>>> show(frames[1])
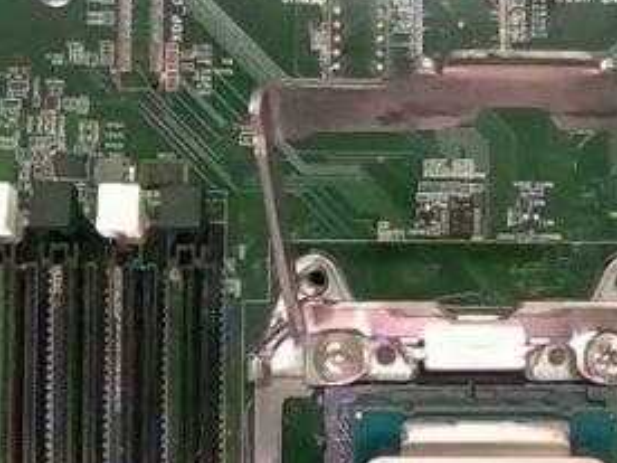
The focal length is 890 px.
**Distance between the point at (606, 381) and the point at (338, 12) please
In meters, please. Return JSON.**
{"answer_m": 0.081}

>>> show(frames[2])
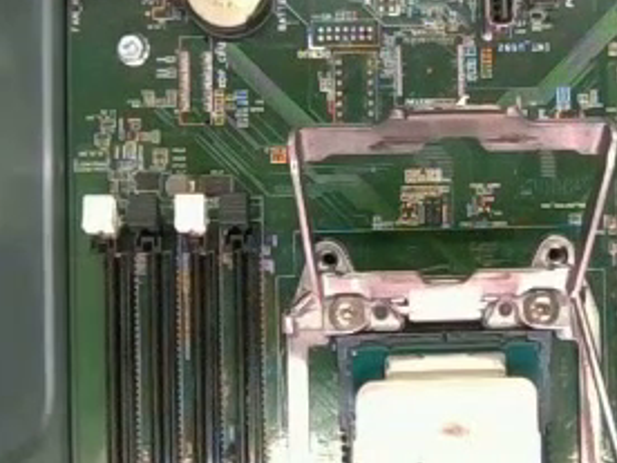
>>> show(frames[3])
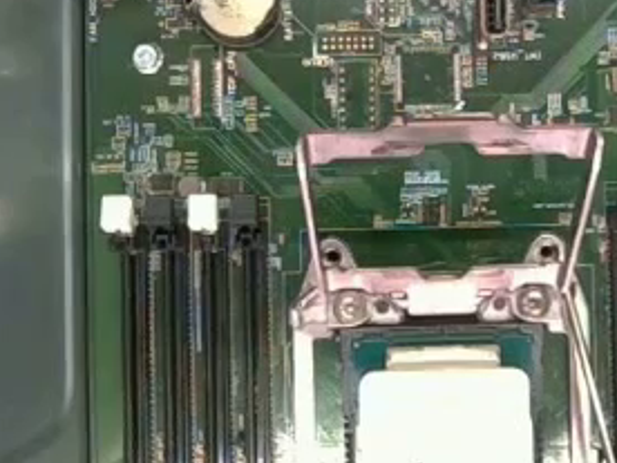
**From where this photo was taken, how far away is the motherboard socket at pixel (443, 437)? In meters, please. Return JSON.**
{"answer_m": 0.222}

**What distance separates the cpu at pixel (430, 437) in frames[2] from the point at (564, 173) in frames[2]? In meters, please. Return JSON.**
{"answer_m": 0.071}

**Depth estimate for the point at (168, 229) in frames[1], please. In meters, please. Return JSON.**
{"answer_m": 0.147}

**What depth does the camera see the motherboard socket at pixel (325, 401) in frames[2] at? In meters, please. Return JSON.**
{"answer_m": 0.219}

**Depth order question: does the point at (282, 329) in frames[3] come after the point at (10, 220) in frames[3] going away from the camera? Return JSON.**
{"answer": true}

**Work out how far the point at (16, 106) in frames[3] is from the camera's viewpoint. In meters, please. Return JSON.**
{"answer_m": 0.205}

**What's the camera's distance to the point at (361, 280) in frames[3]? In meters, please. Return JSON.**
{"answer_m": 0.228}

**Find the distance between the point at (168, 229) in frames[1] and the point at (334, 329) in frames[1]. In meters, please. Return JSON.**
{"answer_m": 0.033}

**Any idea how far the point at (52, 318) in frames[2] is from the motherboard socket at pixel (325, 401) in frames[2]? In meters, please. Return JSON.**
{"answer_m": 0.068}

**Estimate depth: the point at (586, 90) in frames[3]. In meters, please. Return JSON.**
{"answer_m": 0.224}

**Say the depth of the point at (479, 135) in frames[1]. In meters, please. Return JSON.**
{"answer_m": 0.157}

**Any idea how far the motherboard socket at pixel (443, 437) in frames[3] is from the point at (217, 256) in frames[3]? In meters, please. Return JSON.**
{"answer_m": 0.073}

